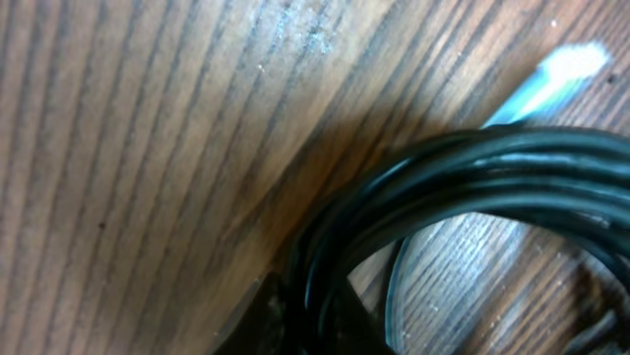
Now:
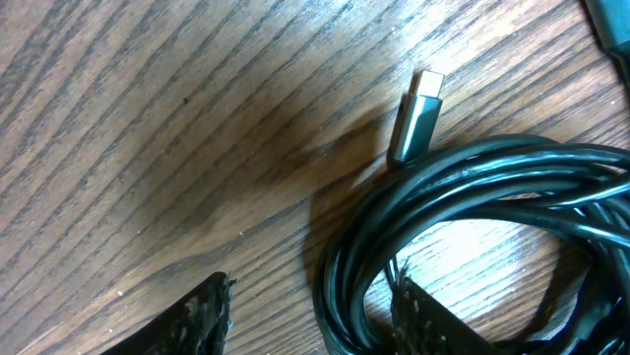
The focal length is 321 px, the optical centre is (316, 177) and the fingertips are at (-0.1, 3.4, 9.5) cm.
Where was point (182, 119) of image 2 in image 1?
[107, 244]
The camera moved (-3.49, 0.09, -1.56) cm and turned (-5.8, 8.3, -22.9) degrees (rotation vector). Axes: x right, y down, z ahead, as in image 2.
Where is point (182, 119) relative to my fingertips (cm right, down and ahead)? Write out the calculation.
Same point in image 1: (107, 244)
Lens distortion: small
Without the rotation = (107, 244) rotated by (5.8, -8.3, 22.9) degrees = (31, 111)
Disparity in x = 31 - 182 = -151 px
Pixels from centre = 31 - 316 = -285 px
Depth = (focal length * move right - pixels from centre * move ahead) / disparity = (321 * (-3.49) - (-285) * (-1.56)) / (-151) = (-1120.29 - 444.6) / (-151) = -1564.89 / (-151) = 10.4 cm
Right of the camera = (x - centre x) * depth / focal length = (182 - 316) * 10.4 / 321 = -4.3 cm
Down from the camera = (y - centre y) * depth / focal length = (119 - 177) * 10.4 / 321 = -1.9 cm
Offset = (right, down, depth) - fingertips = (-4.3, -1.9, 10.4) - (-0.1, 3.4, 9.5) = (-4.2, -5.3, 0.9) cm
Would the fingertips close on that exact spot? no
